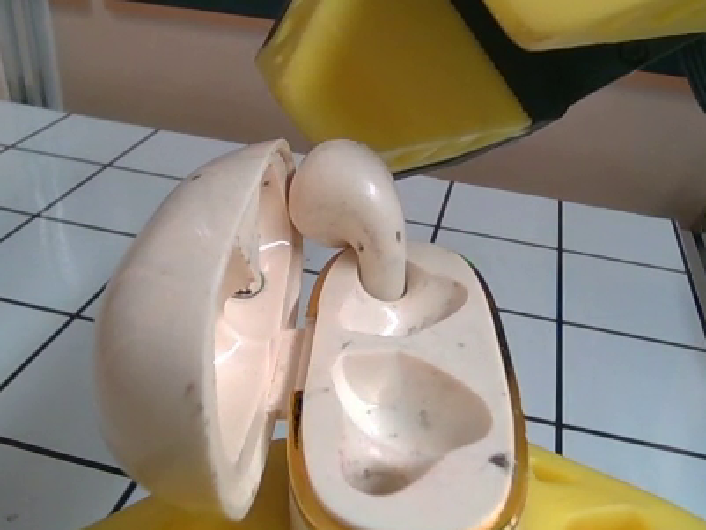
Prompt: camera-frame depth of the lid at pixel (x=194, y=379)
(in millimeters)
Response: 64 millimeters

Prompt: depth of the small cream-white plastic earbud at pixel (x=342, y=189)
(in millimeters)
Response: 87 millimeters

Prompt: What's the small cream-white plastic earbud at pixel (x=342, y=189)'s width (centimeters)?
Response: 1.1 centimeters

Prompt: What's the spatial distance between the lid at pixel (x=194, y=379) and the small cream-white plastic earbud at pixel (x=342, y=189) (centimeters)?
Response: 3.2 centimeters

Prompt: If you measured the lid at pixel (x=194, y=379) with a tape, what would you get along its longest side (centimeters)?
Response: 3.6 centimeters

